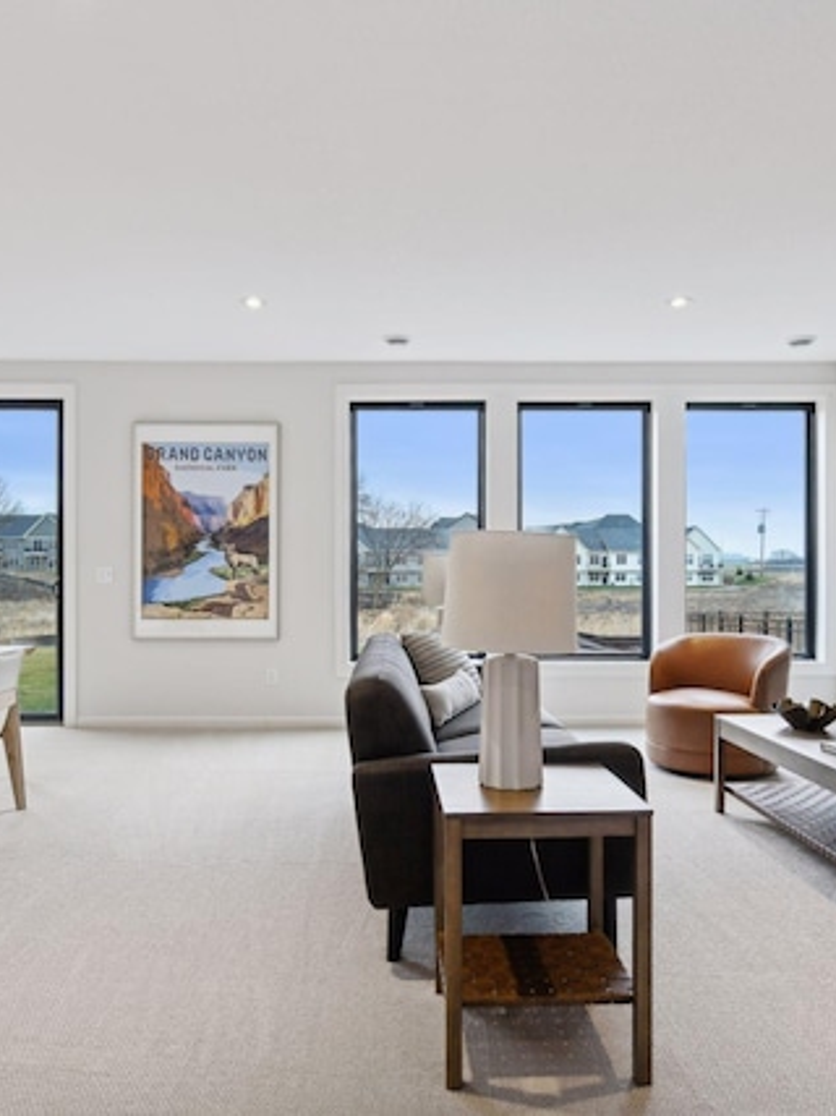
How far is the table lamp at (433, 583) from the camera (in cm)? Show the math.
Edge pixels: (435, 550), (432, 608)
True span: about 31.7 cm
Span in the image = sqrt((435 - 432)^2 + (608 - 550)^2) = 58 px
Focal length: about 960 px
Depth = focal length * true span / span in the image = 960 * 31.7 / 58 = 524.7 cm
